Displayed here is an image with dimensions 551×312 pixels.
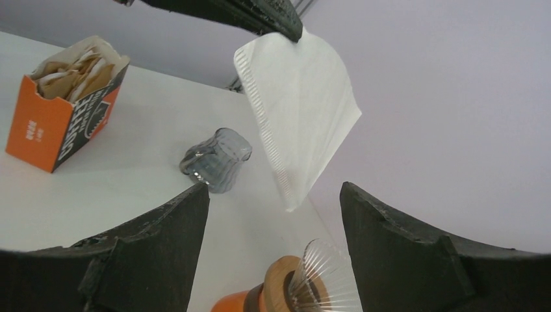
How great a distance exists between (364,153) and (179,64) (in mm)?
529

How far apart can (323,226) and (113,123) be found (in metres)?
0.52

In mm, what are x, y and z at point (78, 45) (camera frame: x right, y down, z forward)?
(-255, -142, 354)

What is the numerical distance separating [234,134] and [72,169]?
0.25 metres

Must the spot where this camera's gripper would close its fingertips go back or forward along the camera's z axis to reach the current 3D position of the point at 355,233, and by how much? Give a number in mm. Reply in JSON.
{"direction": "back", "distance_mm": 29}

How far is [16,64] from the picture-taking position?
1.376 feet

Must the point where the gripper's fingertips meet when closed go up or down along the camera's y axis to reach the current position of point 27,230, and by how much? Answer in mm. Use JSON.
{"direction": "down", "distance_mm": 66}

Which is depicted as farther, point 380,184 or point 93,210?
point 380,184

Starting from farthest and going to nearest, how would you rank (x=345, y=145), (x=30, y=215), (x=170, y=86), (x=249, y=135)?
(x=249, y=135), (x=345, y=145), (x=170, y=86), (x=30, y=215)

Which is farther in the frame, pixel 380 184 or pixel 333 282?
pixel 380 184

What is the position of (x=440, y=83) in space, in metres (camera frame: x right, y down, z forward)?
(0.330, -0.148, 0.566)

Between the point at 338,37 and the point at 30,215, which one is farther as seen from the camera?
the point at 338,37

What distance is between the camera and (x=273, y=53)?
0.465 feet

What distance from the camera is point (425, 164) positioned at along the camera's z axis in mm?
583

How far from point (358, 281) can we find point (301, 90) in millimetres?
105

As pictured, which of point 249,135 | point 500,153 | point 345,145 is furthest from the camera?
point 249,135

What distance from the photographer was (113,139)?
453 millimetres

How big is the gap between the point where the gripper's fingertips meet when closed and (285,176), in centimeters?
2.6

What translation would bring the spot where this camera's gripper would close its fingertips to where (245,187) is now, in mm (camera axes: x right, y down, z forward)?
(-68, 50, 452)

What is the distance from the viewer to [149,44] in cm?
65.2

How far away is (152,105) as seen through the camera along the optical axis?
0.56 m

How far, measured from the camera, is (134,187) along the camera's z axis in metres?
0.43

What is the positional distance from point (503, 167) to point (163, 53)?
770 mm

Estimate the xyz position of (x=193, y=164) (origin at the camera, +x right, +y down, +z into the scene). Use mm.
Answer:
(-147, 15, 487)

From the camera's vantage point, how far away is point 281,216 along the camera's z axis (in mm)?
623

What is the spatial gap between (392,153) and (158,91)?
53.1cm

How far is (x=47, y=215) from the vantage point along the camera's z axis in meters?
0.33
